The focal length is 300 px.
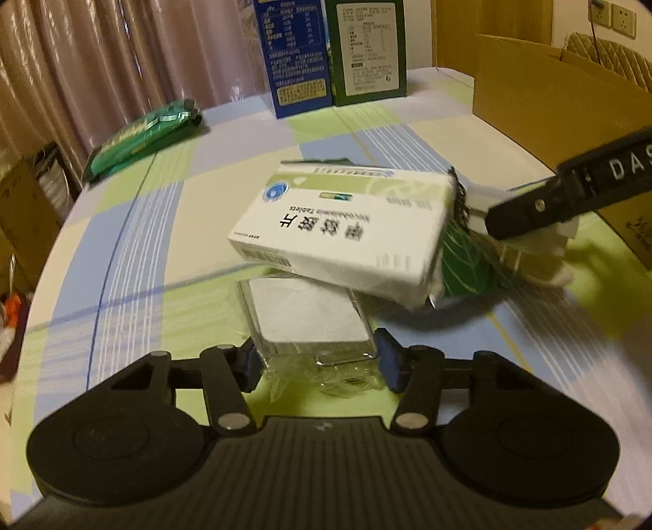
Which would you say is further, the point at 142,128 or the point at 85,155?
the point at 85,155

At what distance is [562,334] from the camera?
0.151 meters

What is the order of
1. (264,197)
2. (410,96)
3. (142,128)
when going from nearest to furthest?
(264,197)
(142,128)
(410,96)

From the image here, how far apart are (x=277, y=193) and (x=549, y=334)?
0.201 m

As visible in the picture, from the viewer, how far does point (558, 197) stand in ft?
0.303

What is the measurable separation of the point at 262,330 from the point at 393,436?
0.090 meters

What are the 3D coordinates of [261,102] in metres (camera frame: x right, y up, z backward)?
(-0.114, 0.287, -0.489)

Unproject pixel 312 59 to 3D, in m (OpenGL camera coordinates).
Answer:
(-0.017, 0.291, -0.368)

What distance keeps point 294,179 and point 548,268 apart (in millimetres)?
184

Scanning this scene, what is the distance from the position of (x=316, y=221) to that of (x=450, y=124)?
30.7 cm

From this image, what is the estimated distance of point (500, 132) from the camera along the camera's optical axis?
338 mm

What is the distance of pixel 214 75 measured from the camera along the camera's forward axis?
109.9 cm

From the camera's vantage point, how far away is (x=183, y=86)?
41.69 inches

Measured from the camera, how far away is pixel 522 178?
26.6 centimetres

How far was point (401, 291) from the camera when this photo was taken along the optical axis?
0.136m

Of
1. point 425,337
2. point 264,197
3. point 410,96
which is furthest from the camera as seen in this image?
point 410,96

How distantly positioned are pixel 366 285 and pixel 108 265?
25.8 centimetres

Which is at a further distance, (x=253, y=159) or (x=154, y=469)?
(x=253, y=159)

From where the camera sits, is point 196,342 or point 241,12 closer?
point 196,342

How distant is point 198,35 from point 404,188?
135.6 centimetres

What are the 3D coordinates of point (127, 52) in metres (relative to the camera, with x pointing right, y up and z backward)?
(-0.810, 0.864, -0.830)

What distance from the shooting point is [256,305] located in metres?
0.146

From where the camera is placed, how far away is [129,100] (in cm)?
99.5
